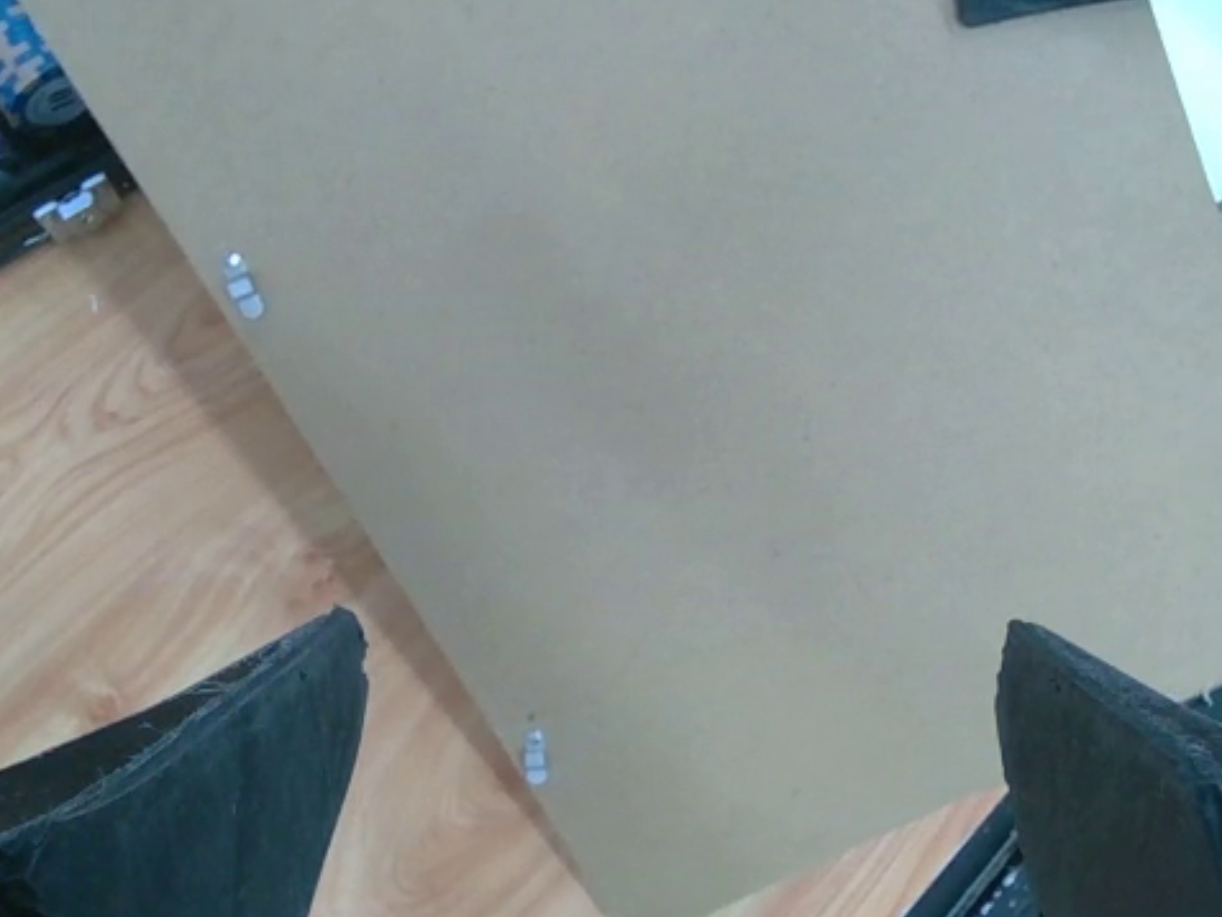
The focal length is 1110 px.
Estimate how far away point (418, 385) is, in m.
0.368
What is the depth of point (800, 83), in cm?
33.6
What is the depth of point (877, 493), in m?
0.373
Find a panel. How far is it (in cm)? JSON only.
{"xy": [708, 347], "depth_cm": 36.1}
